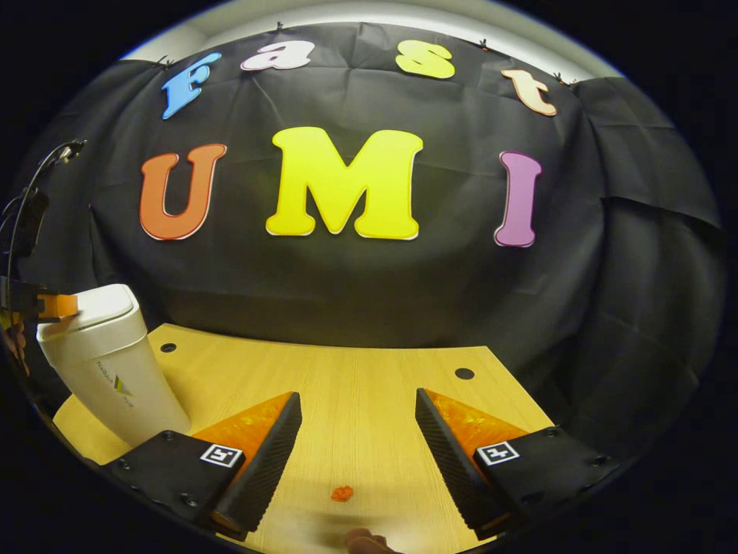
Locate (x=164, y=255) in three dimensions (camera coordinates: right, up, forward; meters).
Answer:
(-0.596, 0.079, 0.542)

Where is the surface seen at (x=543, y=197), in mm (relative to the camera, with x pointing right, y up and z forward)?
(528, 278, 577)

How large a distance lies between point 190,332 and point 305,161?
0.669 meters

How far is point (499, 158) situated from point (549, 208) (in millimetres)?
236

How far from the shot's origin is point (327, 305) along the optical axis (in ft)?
2.040

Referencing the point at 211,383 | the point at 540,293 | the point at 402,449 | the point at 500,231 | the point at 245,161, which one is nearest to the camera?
the point at 402,449

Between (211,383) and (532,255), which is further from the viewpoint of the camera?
(532,255)

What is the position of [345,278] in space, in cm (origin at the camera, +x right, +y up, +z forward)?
(-5.7, -0.5, 59.8)

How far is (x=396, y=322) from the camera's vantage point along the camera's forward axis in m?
0.655

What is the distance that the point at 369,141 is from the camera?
20.38 inches

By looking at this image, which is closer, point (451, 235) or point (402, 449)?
point (402, 449)

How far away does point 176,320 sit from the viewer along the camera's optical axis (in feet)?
2.013

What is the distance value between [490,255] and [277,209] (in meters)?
0.557

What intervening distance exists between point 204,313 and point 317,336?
13.98 inches

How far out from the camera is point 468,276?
62.1 centimetres

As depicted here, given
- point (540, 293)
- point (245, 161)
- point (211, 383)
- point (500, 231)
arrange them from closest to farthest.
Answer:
1. point (211, 383)
2. point (245, 161)
3. point (500, 231)
4. point (540, 293)

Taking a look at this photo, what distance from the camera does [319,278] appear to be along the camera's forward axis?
595 mm

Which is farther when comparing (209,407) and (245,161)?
(245,161)

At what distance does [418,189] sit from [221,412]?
0.703 metres

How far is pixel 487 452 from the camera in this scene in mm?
64

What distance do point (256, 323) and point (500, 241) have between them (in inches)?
28.27

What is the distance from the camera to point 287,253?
57.1 cm

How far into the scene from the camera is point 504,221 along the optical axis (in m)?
0.586
